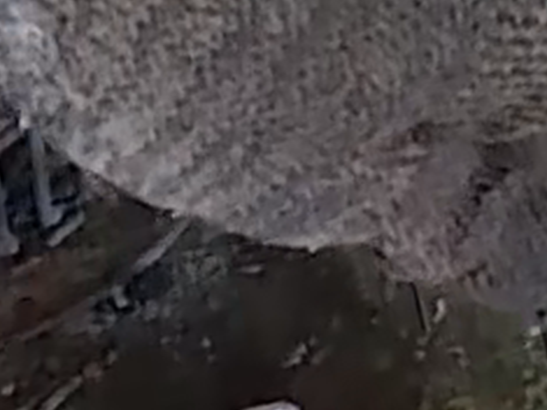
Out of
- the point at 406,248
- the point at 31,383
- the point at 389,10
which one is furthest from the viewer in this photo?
the point at 31,383

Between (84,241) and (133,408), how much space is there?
0.065 metres

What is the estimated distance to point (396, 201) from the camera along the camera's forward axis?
19.5 centimetres

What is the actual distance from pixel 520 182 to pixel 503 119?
26 mm

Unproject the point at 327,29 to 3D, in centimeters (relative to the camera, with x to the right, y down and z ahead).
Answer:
(0.7, -2.3, 17.0)

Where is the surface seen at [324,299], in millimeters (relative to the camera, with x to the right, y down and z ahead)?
(17, 31, 442)

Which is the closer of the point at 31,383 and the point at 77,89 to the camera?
the point at 77,89

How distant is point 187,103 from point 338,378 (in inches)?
10.34

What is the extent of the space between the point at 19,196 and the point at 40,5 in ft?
0.930

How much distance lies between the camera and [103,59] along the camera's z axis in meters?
0.174

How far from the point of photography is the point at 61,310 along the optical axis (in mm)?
431

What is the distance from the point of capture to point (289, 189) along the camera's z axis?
18.9cm

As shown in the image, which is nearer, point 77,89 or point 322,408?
point 77,89

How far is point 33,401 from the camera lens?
0.410 meters

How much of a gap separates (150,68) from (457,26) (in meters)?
0.040

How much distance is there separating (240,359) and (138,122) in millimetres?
254

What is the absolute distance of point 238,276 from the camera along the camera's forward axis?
0.447 m

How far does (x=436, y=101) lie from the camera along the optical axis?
182mm

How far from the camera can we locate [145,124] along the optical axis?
0.180 metres

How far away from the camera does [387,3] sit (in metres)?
0.171

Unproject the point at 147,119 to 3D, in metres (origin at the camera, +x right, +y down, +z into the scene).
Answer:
(-0.017, -0.012, 0.180)

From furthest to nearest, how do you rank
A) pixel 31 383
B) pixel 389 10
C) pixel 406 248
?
pixel 31 383 > pixel 406 248 > pixel 389 10
